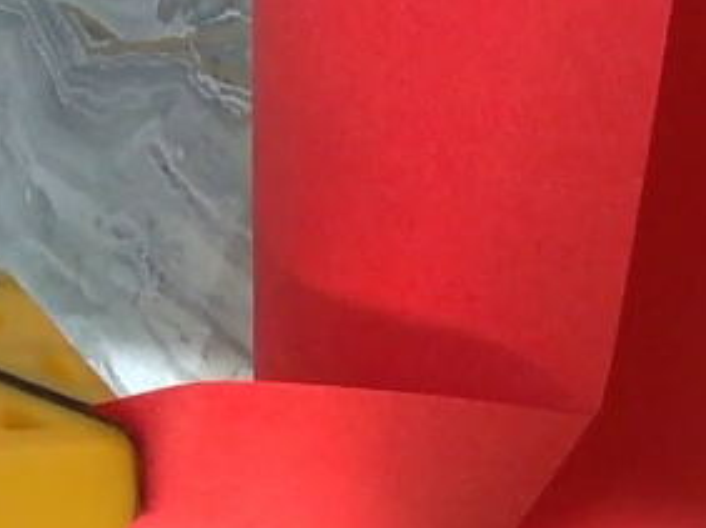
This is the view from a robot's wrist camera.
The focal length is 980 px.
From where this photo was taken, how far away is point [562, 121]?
~124 mm

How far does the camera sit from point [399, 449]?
~122 mm

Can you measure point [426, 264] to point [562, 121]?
~28 mm

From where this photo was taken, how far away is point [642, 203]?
~116 mm

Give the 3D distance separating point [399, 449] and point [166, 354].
~71 mm

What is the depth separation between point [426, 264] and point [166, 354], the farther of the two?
~43 mm

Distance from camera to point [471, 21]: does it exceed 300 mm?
No

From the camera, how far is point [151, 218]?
~184 mm

